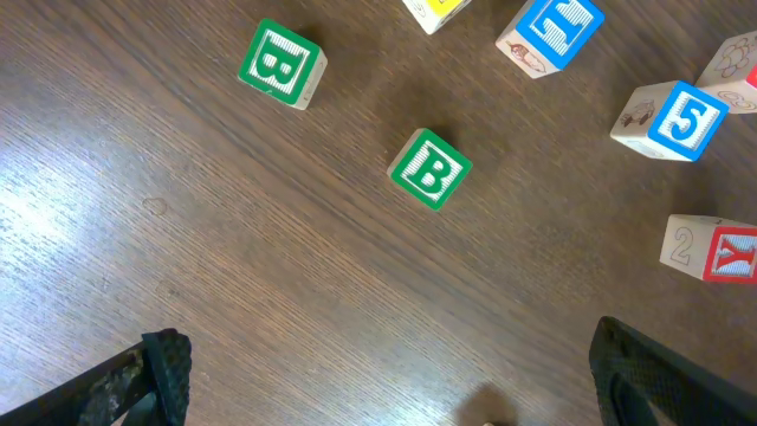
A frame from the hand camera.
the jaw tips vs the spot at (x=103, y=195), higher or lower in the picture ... lower
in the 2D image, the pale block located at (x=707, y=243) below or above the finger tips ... above
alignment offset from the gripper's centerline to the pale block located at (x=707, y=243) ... right: 17 centimetres, down: 3 centimetres
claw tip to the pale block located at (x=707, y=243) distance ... 20 centimetres
